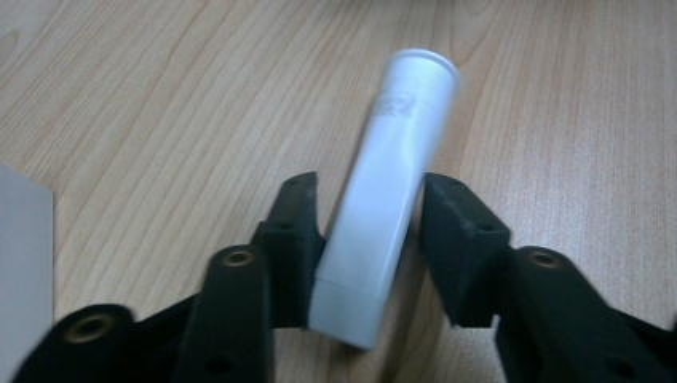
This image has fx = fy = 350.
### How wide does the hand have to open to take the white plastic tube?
About 0.019 metres

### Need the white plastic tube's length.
About 0.091 metres

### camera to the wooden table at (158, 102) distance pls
About 0.149 metres

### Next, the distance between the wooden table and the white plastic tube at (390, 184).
About 0.114 metres

